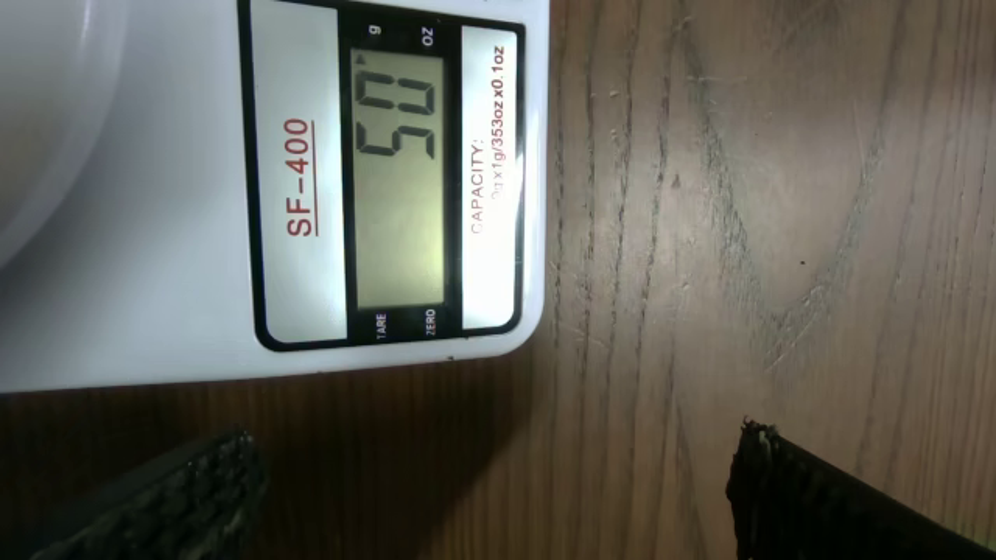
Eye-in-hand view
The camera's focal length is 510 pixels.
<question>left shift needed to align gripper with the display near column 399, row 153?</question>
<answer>yes</answer>
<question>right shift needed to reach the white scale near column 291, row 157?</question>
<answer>no</answer>
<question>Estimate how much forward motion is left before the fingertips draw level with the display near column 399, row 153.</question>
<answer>3.4 cm</answer>
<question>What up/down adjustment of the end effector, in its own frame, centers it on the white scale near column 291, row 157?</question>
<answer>5.1 cm up</answer>
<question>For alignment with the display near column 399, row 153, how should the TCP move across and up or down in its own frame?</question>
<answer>2.0 cm left, then 5.0 cm up</answer>
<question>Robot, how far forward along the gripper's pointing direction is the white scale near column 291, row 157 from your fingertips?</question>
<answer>2.7 cm</answer>
